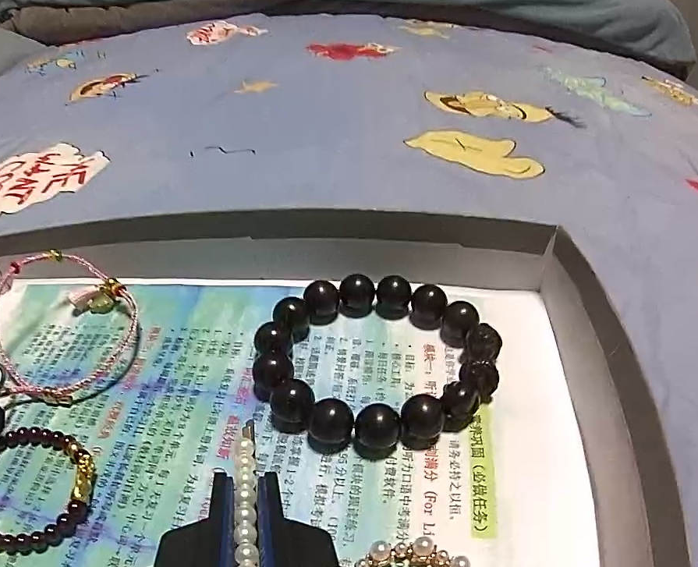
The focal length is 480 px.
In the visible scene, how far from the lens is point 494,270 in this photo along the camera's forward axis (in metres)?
0.20

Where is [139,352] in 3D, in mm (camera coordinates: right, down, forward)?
(-84, 26, 179)

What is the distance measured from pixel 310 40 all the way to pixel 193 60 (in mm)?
190

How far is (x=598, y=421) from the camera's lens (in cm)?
13.9

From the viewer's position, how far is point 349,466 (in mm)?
139

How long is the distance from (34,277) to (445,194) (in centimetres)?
23.7

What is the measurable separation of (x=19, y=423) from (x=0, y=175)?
1.051 ft

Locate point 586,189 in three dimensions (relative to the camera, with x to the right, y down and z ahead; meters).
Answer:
(0.167, -0.071, 0.303)

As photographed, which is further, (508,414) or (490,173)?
(490,173)

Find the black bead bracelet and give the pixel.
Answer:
(375, 361)

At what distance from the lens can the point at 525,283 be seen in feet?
0.66

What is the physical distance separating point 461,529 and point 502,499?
0.02m

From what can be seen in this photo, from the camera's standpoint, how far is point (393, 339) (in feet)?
0.60

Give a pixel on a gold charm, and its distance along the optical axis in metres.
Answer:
(83, 477), 0.127 metres

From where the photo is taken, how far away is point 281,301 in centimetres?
18.3

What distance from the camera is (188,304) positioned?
20.1 centimetres

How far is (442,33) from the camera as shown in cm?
78.1

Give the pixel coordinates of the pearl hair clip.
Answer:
(244, 549)

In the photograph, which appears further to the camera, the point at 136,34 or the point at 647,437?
the point at 136,34

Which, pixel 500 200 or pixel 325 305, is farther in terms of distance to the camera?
pixel 500 200
